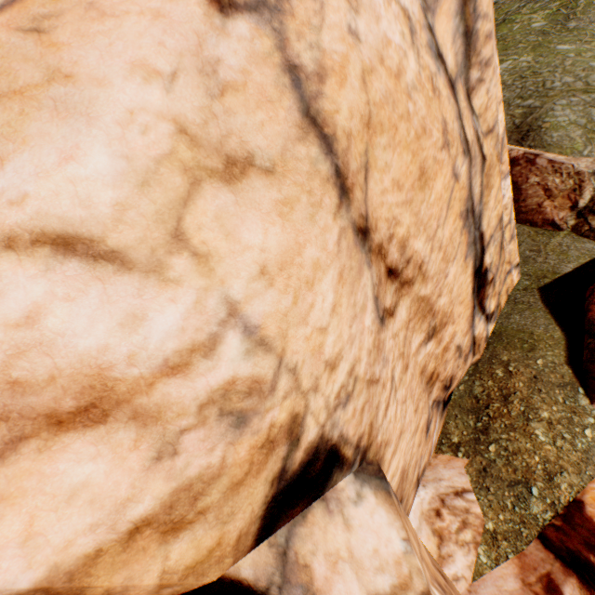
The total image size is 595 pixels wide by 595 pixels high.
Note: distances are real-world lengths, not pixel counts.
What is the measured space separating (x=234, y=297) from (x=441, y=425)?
913 centimetres

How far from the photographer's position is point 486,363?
32.4ft

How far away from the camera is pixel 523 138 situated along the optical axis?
16.8 m

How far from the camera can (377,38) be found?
10.8ft

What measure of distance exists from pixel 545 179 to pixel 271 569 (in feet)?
56.6

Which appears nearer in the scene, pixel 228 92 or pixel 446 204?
pixel 228 92

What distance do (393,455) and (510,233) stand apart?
9.43 metres

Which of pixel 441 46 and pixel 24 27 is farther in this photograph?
pixel 441 46

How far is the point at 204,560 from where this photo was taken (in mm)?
1890

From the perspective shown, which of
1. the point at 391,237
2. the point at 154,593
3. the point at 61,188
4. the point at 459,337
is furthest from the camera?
the point at 459,337

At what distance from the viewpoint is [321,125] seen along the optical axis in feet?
8.59

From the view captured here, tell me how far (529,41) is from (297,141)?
35226 mm

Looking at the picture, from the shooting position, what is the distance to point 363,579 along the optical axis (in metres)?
3.30

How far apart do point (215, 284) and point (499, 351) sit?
1095 cm

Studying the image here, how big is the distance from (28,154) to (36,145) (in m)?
0.07

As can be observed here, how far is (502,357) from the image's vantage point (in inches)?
383

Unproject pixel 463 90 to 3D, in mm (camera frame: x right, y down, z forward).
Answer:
(3031, -3778, 5434)

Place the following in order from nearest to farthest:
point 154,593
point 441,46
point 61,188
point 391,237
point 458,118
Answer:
point 61,188, point 154,593, point 391,237, point 441,46, point 458,118

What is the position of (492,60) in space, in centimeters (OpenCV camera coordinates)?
(381, -463, 582)

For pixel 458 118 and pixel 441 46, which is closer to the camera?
pixel 441 46

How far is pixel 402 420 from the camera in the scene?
4.98m

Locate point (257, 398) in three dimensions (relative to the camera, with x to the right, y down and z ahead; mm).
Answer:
(-292, 728, 2146)

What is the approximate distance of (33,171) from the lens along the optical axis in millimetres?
1561
